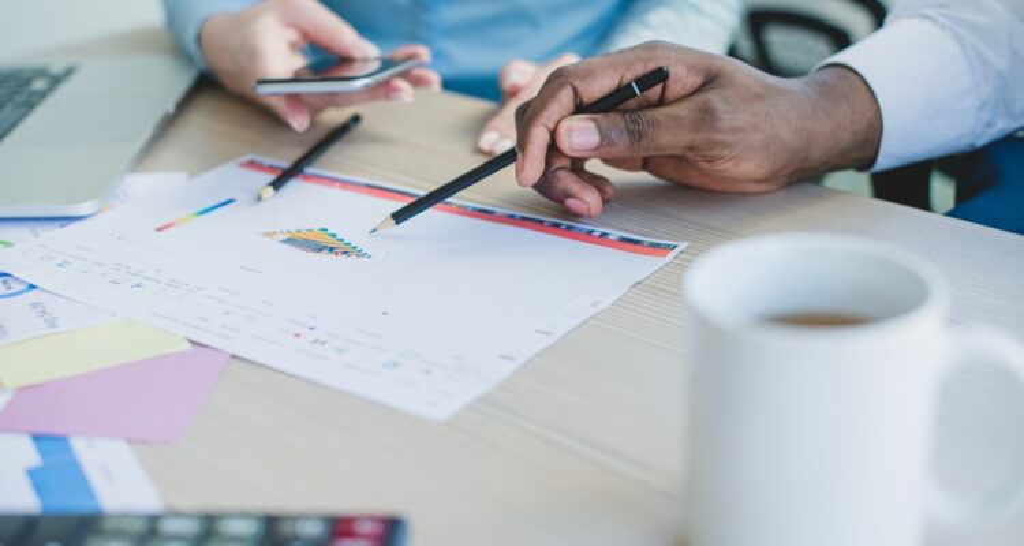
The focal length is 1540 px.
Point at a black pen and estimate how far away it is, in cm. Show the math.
Position in the image: (509, 154)
Edges: (370, 231), (668, 70)
Size in pixels = √((668 − 370)² + (231 − 70)²) = 339 px
Physical size ≈ 15.5 cm
Distance from the camera = focal length × physical size ÷ size in pixels = 1540 × 15.5 ÷ 339 = 70.4 cm
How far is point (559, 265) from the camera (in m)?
0.663
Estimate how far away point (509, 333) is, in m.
0.611
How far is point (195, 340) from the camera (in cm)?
62.0
